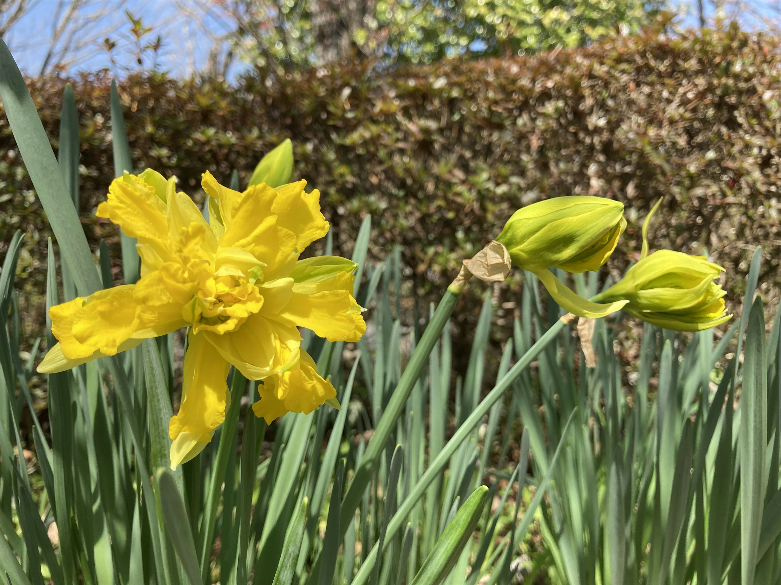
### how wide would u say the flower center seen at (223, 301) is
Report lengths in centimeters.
2.0cm

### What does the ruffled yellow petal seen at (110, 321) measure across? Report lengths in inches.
0.6in

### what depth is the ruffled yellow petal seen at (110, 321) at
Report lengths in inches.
6.5in

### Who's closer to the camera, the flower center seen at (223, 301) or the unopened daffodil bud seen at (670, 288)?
The flower center

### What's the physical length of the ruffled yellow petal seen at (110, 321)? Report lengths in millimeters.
38mm

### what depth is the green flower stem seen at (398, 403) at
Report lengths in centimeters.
18.4cm

